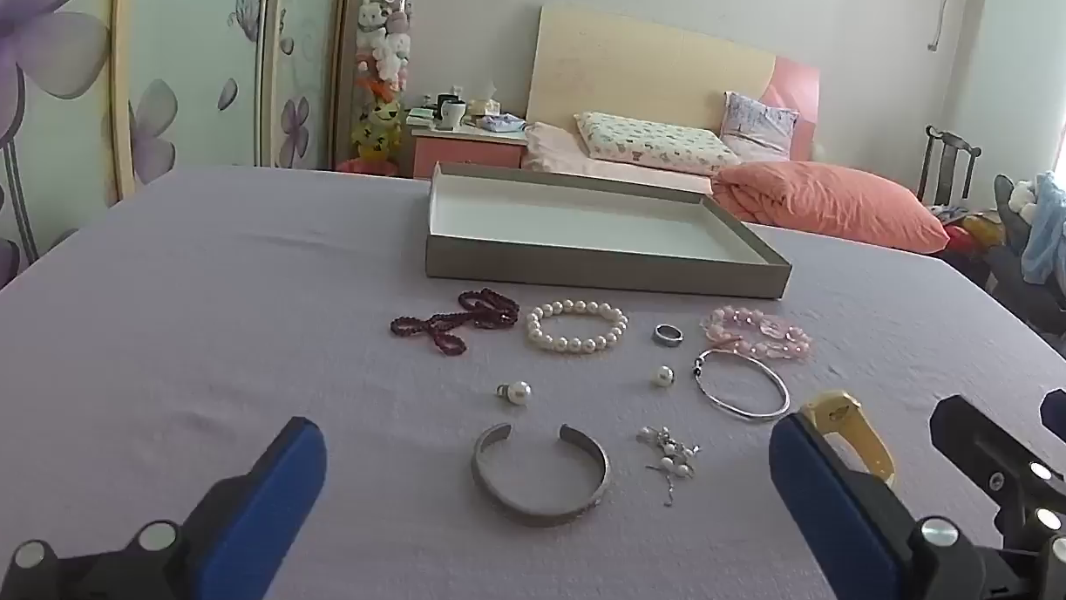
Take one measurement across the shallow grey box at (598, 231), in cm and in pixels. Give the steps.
Physical span: about 34.1 cm
Edges: (427, 219), (765, 243)
Span in pixels = sqrt((765 - 427)^2 + (243 - 219)^2) = 339 px
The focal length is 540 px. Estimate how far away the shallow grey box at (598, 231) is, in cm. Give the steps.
Depth = focal length * physical span / span in pixels = 540 * 34.1 / 339 = 54.3 cm
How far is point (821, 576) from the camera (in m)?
0.204
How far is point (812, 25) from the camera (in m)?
2.363
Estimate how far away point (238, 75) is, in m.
1.224
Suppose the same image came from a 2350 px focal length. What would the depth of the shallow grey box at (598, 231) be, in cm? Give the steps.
Depth = focal length * physical span / span in pixels = 2350 * 34.1 / 339 = 236.4 cm
